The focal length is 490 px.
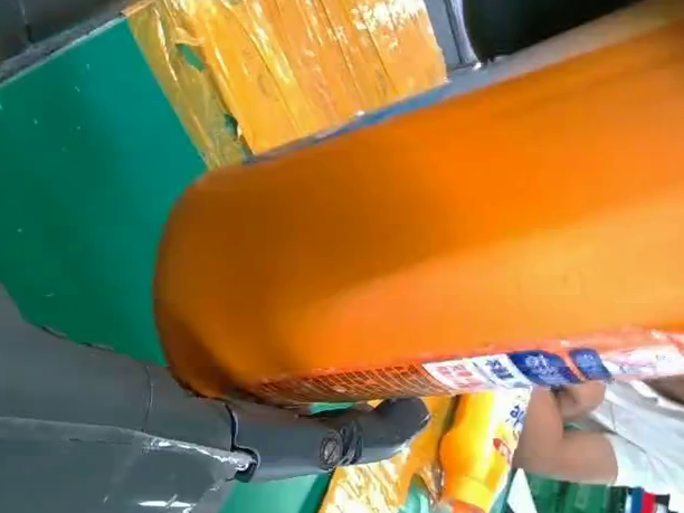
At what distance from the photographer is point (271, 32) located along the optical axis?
0.298 metres

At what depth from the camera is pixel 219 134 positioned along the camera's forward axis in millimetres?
268

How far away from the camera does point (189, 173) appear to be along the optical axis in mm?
252

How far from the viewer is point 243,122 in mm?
282

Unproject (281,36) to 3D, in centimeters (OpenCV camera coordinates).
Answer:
(-3.9, -14.0, 30.6)

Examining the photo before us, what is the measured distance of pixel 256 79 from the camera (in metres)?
0.290

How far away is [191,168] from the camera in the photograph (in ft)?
0.832

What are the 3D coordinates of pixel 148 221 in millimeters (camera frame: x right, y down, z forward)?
(-97, -17, 233)

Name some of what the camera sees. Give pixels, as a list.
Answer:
- orange bottle (499, 238)

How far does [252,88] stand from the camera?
28.7 centimetres

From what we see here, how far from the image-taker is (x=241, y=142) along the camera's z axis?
283 millimetres
